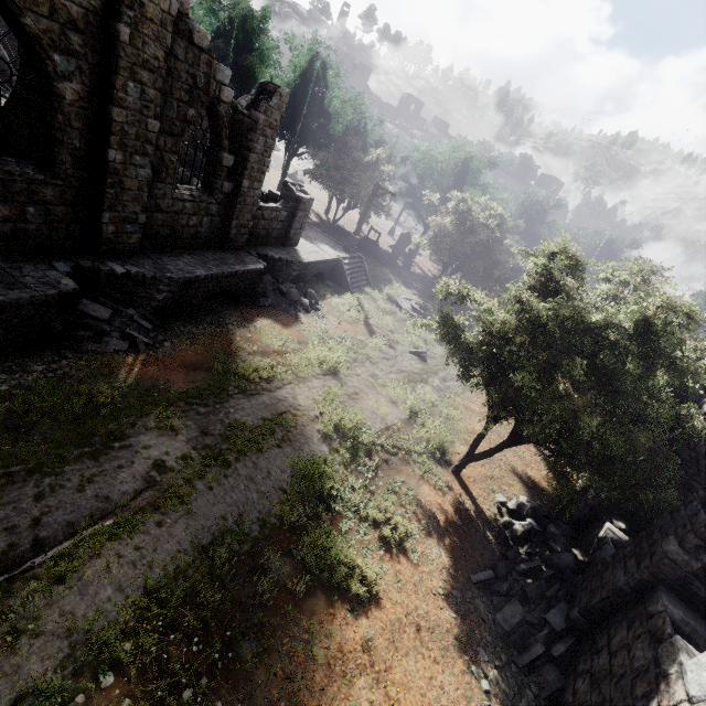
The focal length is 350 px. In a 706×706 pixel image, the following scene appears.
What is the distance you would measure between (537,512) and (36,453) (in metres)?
13.0

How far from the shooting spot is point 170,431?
812 cm

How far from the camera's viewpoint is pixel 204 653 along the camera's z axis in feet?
17.0

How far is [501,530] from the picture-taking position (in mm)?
10500

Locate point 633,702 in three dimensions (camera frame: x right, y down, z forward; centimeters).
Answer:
(434, 540, 546)

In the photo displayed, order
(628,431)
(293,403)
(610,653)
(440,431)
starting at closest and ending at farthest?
(610,653)
(628,431)
(293,403)
(440,431)

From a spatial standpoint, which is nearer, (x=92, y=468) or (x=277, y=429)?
(x=92, y=468)

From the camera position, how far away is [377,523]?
8.70 meters

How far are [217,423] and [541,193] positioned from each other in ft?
159

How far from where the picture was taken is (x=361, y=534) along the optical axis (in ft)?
26.8

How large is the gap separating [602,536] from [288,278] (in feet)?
52.3

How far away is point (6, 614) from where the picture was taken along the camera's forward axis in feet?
15.3

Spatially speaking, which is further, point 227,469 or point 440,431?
point 440,431

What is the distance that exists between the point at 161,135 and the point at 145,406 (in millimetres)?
7955

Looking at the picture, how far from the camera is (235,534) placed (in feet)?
22.6

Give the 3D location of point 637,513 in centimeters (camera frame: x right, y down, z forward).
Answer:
(859, 485, 1067)

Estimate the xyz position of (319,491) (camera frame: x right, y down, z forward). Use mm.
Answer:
(-802, 3300, 8414)

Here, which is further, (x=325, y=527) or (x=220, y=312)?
(x=220, y=312)

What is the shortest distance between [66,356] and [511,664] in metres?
12.2

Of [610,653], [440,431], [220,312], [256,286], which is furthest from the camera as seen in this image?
[256,286]

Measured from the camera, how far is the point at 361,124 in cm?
3447

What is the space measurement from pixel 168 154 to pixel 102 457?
911 cm

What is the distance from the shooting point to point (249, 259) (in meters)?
15.6
